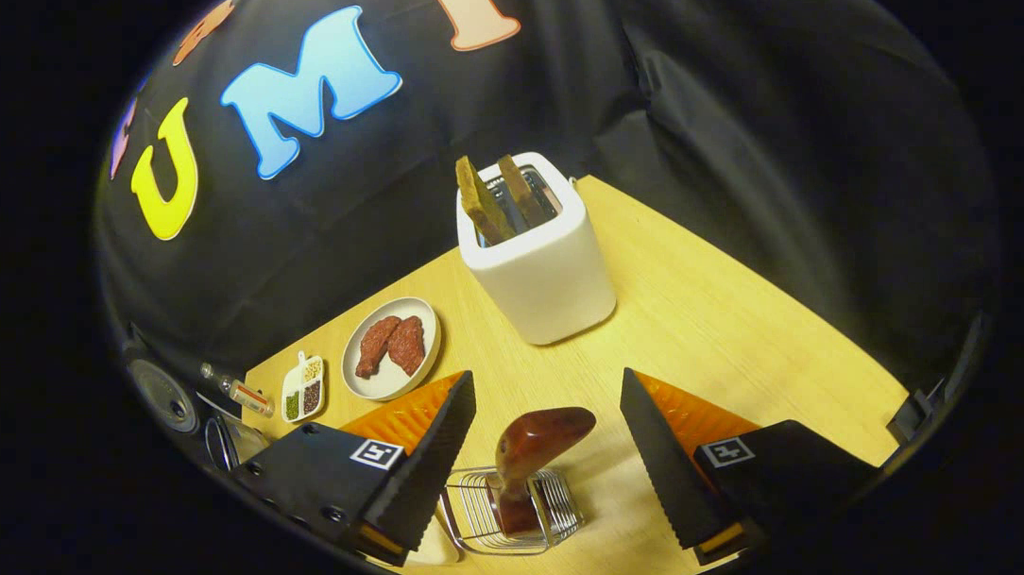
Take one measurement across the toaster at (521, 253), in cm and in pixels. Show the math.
Actual size ≈ 11.1 cm
Edges: (473, 274), (591, 225)
Size in the image = sqrt((591 - 473)^2 + (274 - 225)^2) = 128 px
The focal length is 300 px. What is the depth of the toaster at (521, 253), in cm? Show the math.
Depth = focal length * actual size / size in the image = 300 * 11.1 / 128 = 26.0 cm
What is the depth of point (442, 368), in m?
0.353
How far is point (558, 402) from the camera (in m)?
0.270
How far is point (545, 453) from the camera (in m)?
0.094
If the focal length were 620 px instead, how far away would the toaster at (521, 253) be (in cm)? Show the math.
Depth = focal length * actual size / size in the image = 620 * 11.1 / 128 = 53.8 cm
